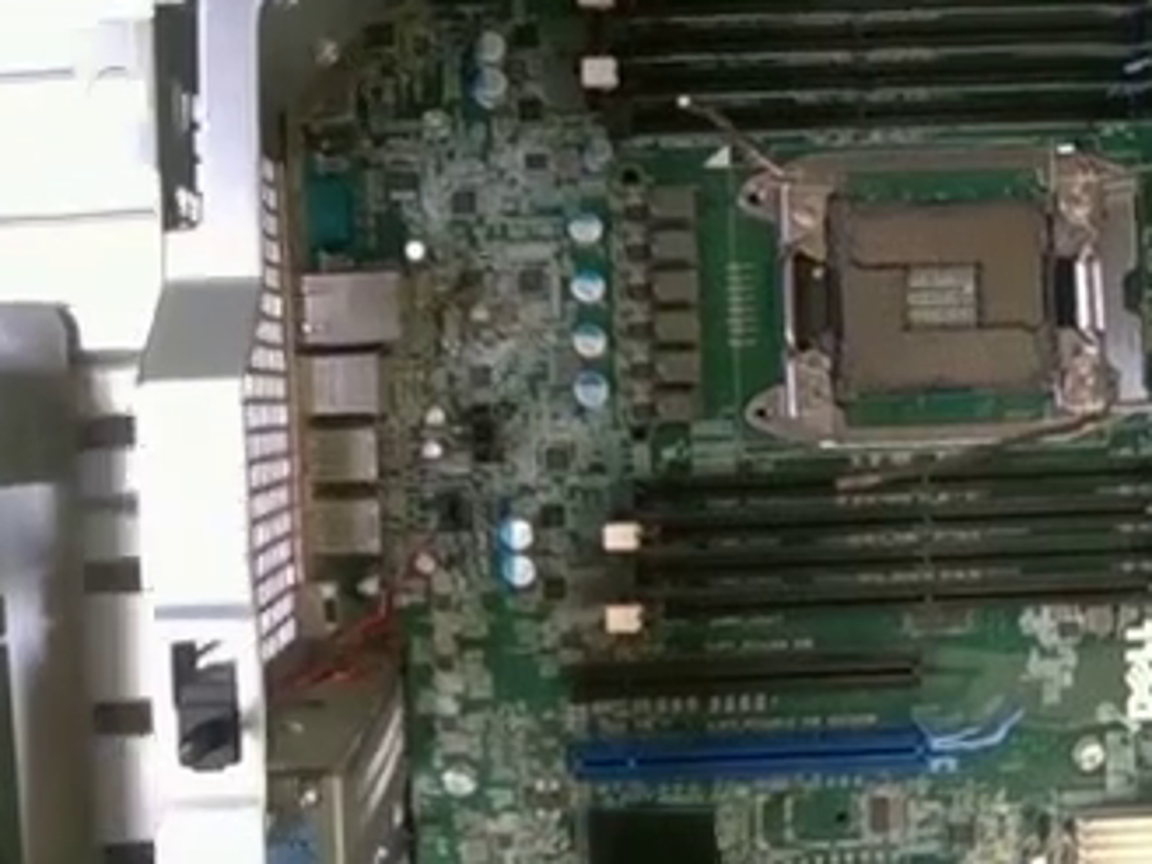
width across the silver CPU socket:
3.5 inches
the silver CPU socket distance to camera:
14.0 inches
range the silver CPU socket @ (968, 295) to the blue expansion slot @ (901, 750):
4.7 inches
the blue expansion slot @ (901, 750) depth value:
13.9 inches
